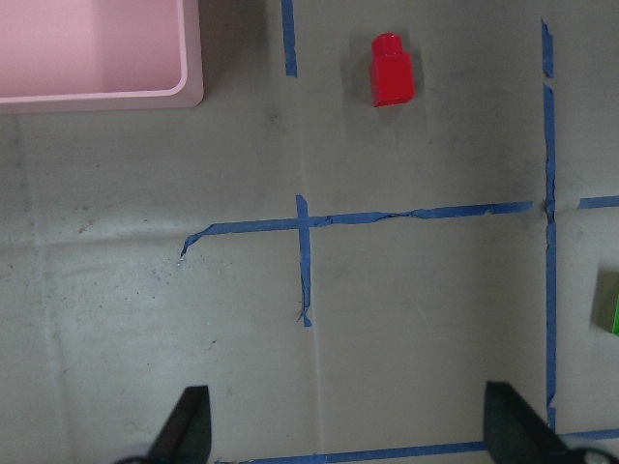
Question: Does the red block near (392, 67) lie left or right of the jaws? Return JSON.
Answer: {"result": "right"}

